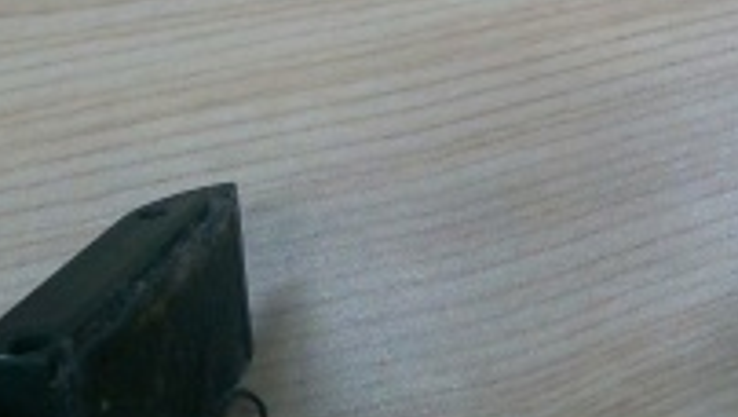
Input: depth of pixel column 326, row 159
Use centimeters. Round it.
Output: 12 centimeters
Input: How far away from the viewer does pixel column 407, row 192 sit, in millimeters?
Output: 116 millimeters
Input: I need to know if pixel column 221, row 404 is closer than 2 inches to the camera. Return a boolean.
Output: false
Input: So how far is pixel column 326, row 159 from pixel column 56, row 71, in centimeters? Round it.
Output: 5 centimeters
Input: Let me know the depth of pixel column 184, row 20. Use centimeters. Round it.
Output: 13 centimeters
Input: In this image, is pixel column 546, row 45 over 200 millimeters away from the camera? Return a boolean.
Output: false
